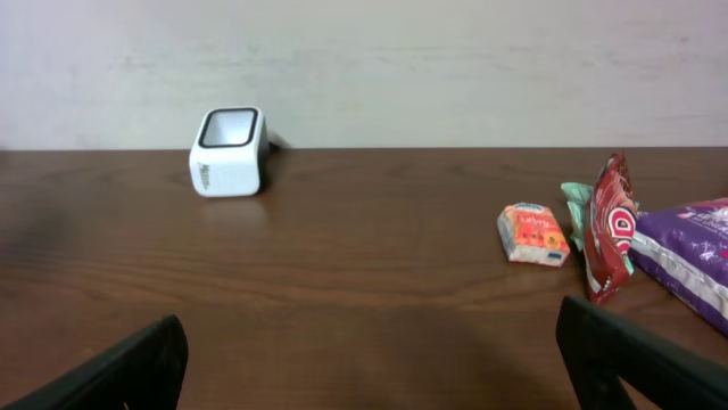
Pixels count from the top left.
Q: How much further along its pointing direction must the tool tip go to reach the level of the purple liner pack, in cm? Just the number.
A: 19
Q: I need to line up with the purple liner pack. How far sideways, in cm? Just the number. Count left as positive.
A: -26
